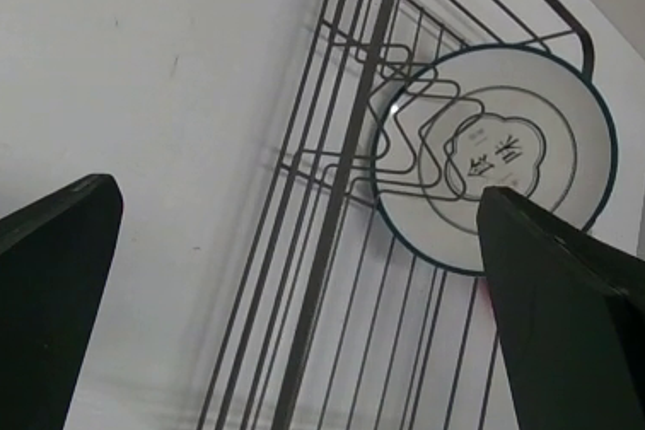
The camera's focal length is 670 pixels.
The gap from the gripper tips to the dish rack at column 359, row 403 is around 428 mm.
